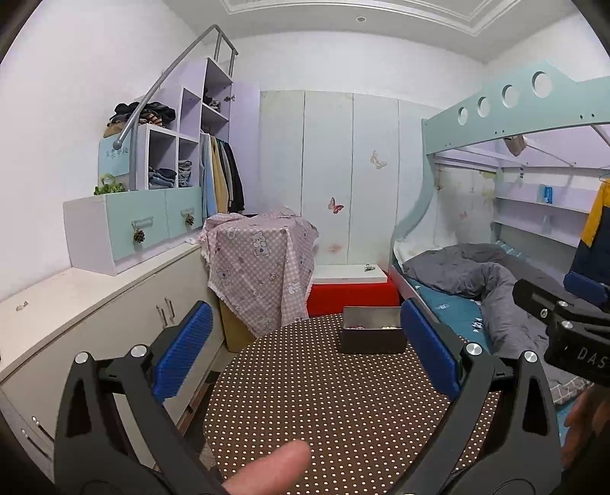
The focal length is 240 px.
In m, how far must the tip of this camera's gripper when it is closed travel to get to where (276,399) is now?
0.31

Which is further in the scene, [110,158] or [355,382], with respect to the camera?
[110,158]

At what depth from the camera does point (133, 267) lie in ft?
2.39

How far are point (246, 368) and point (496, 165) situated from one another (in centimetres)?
254.4

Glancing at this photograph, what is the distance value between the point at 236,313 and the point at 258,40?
2.26m

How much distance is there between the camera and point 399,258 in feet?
5.73

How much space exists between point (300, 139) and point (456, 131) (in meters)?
1.18

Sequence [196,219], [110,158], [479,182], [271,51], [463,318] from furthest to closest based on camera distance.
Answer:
[479,182] → [271,51] → [196,219] → [463,318] → [110,158]

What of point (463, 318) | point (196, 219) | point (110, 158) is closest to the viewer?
point (110, 158)

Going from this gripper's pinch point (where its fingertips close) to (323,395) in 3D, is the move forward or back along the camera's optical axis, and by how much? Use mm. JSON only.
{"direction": "forward", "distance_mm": 204}

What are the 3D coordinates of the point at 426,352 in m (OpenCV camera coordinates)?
(0.049, 0.048, 0.080)

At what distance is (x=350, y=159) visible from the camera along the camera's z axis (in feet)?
5.89

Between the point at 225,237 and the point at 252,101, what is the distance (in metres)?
1.18

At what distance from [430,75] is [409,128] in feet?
2.18

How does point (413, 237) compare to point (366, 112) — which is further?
point (413, 237)

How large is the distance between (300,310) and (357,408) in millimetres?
881

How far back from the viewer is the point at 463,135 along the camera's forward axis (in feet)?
3.70

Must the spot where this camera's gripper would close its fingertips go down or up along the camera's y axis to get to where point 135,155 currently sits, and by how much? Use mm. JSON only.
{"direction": "up", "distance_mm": 364}

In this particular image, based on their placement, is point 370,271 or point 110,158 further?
point 370,271

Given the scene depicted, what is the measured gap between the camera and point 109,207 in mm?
598

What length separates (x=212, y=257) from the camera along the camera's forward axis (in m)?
1.18

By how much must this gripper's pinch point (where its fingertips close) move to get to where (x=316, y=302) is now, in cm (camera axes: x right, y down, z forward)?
(7.1, 44.5, 152.3)

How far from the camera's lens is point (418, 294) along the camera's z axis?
1.34 meters

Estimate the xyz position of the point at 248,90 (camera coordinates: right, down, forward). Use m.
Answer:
(-0.473, -1.184, 1.616)

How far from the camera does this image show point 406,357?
0.41 metres

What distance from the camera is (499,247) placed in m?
1.43

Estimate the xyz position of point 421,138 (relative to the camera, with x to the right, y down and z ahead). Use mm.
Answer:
(984, -829, 1723)
